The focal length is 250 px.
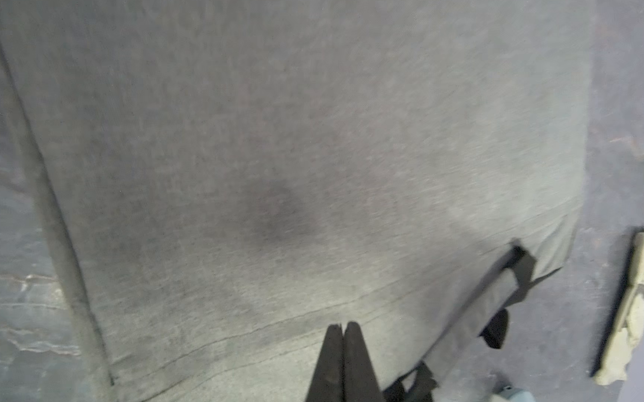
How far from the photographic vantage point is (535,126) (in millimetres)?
222

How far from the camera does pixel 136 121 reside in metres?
0.108

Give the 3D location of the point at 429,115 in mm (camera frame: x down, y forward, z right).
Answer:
(-54, 164, 73)

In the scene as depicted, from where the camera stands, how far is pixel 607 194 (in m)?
0.331

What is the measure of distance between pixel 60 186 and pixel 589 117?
473 mm

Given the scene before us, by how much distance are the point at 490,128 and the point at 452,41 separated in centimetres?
6.9

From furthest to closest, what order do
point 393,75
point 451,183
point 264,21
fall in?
point 451,183 → point 393,75 → point 264,21

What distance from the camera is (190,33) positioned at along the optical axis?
0.370ft

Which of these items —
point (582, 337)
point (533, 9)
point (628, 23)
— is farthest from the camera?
point (582, 337)

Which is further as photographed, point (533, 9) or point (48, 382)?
point (533, 9)

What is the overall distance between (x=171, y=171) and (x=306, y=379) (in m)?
0.145

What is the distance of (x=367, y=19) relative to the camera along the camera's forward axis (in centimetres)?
14.3

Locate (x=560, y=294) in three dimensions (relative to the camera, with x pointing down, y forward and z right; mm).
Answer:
(114, 311, 313)

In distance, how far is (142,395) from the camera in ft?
0.439

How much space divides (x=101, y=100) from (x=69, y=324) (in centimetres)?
9.9

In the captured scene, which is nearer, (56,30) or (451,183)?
(56,30)

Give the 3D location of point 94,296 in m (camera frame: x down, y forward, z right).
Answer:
(0.041, 0.121, -0.105)

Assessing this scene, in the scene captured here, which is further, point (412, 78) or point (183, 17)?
point (412, 78)

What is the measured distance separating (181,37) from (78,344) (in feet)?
0.467

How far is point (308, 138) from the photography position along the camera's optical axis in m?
0.138

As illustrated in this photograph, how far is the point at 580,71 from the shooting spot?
260mm

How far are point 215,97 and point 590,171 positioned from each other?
1.431ft

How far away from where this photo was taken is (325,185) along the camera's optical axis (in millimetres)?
145
